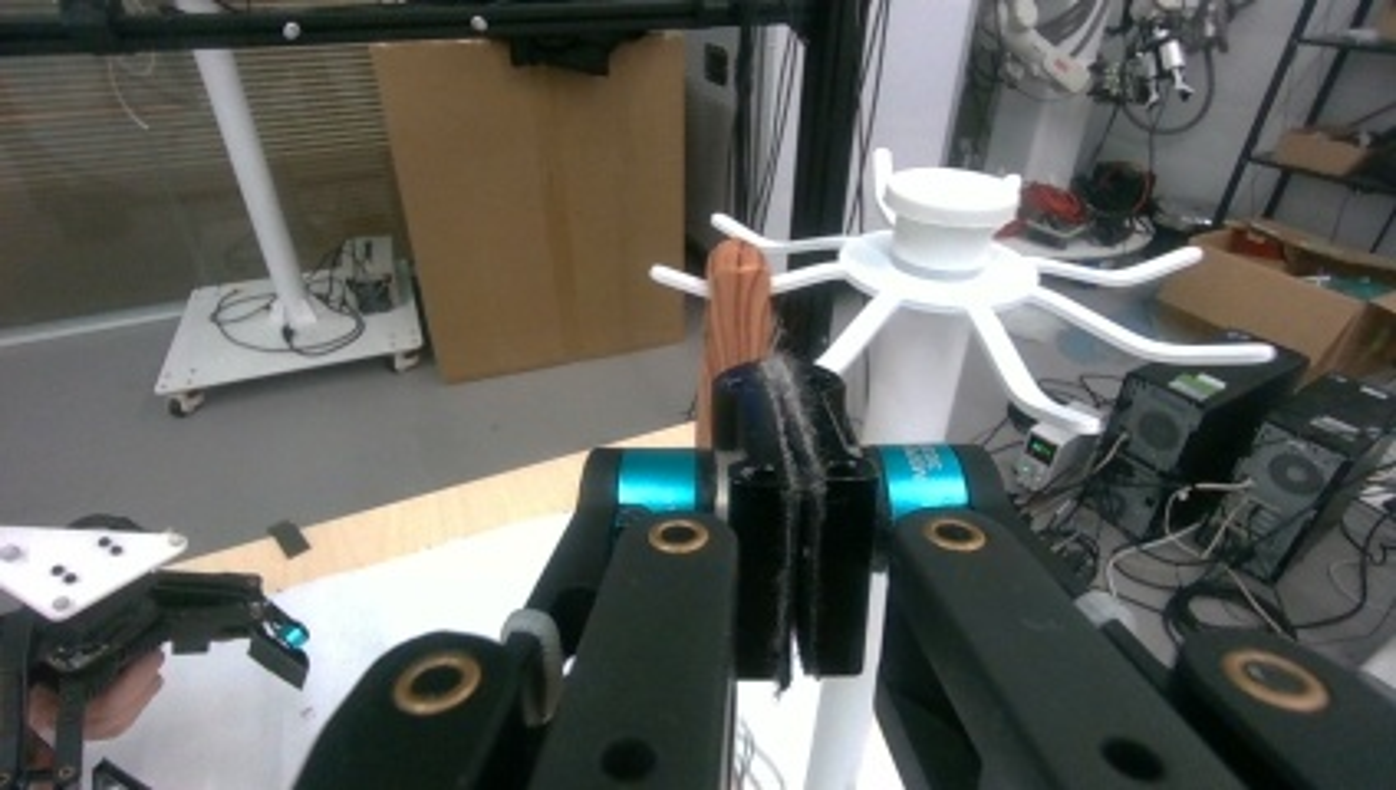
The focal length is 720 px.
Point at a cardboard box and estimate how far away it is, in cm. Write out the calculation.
Location: (535, 149)
Edge pixels: (528, 68), (540, 367)
Apparent size = √((540 - 528)² + (367 - 68)²) = 299 px
Real size ≈ 79.7 cm
Depth = focal length · real size / apparent size = 720 · 79.7 / 299 = 191.9 cm
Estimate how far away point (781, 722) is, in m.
0.502
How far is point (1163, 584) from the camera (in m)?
1.413
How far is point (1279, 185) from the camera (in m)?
2.439
